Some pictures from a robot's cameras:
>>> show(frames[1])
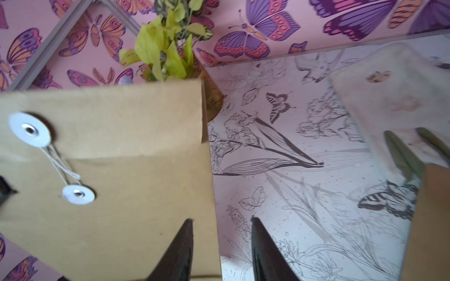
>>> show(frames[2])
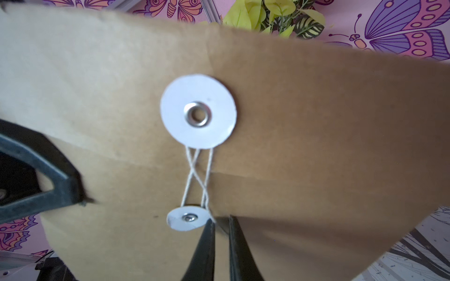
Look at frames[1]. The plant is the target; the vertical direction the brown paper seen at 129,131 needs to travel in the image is up.
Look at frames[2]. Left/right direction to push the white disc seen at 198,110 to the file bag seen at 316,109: right.
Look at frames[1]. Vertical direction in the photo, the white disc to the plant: up.
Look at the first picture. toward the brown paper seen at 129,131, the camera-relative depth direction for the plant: closer
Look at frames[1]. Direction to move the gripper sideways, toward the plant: left.
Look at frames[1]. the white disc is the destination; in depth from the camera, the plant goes closer
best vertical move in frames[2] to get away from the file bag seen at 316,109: down
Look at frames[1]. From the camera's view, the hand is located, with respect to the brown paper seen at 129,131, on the right.
